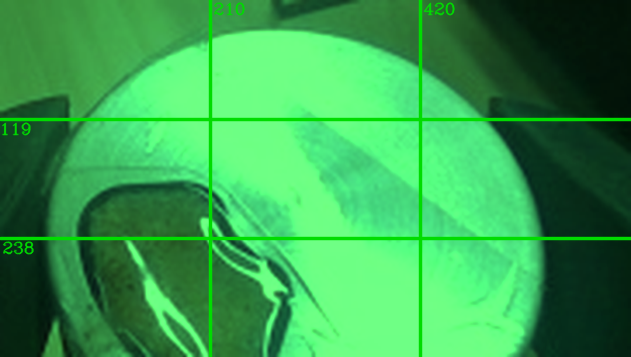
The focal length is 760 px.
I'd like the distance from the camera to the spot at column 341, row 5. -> 65.1 centimeters.
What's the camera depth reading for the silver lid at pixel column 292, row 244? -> 8.3 centimeters.
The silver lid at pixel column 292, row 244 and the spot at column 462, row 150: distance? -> 2.4 centimeters.
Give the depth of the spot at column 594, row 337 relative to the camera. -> 8.9 centimeters.
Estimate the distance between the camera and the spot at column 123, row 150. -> 8.7 centimeters.
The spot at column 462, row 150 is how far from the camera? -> 9.2 centimeters.
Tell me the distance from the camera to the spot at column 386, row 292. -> 8.2 centimeters.
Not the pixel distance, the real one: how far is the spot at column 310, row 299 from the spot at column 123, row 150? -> 2.8 centimeters.
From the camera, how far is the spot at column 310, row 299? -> 8.0 centimeters.
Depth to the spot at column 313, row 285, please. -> 8.1 centimeters.
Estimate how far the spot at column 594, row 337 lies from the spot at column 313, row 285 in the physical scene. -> 3.2 centimeters.
